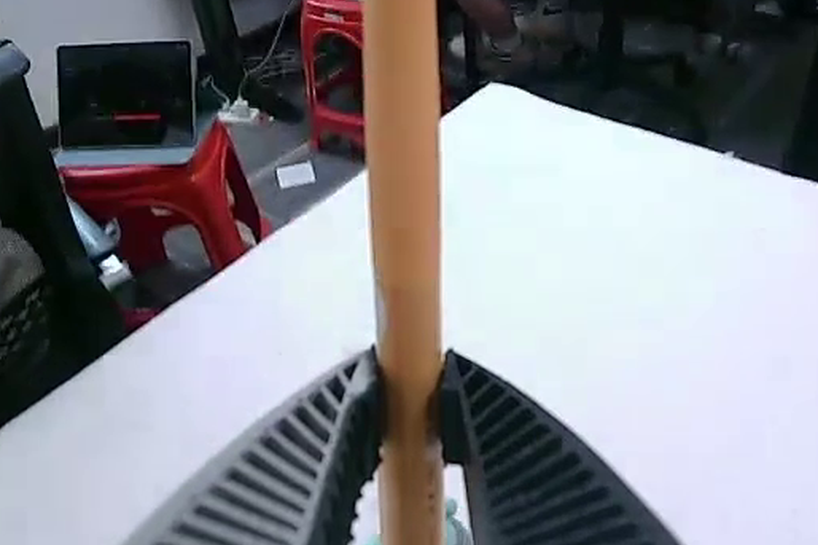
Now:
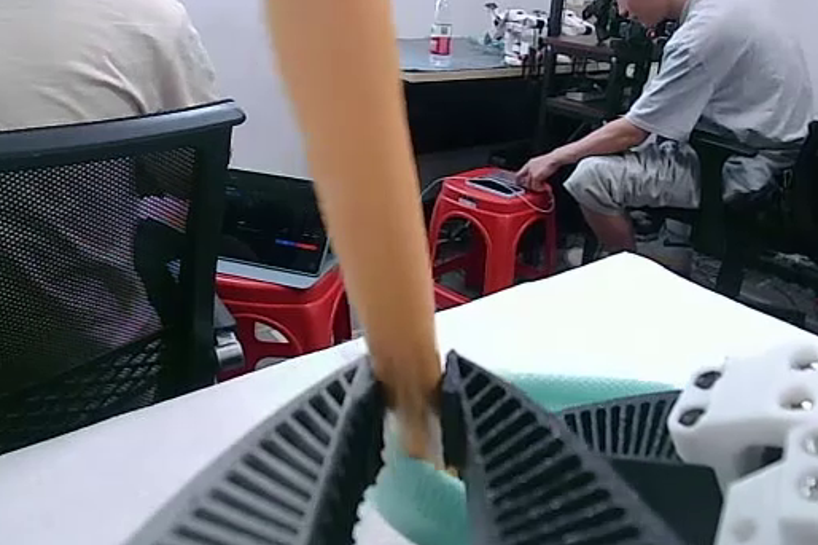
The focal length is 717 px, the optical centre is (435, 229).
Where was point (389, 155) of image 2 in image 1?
moved
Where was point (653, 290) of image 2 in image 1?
[488, 171]
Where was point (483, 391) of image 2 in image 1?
on the gripper
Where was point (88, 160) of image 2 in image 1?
out of view
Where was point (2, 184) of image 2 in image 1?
out of view
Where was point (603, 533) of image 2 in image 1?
on the gripper
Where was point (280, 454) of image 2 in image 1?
on the gripper
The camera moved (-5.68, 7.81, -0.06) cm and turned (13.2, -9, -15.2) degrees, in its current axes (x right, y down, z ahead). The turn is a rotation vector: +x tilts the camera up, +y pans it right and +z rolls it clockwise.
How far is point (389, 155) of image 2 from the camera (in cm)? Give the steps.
Match in image 1: it moved, so can't triangulate
Depth by eye ≈ 9.8 cm
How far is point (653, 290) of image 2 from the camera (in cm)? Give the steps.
Match in image 1: (488, 171)
Lens distortion: small
Corrected for the turn = (488, 171) rotated by (-13.2, 9, 15.2) degrees = (595, 368)
Parallax in y = 368 − 290 = 78 px
Pixels from centre = 368 − 229 = 139 px
Depth = (focal length × move down − pixels from centre × move ahead) / parallax = (717 × 7.81 − 139 × (-0.06)) / 78 = (5599.77 − (-8.34)) / 78 = 5608.11 / 78 = 71.9 cm
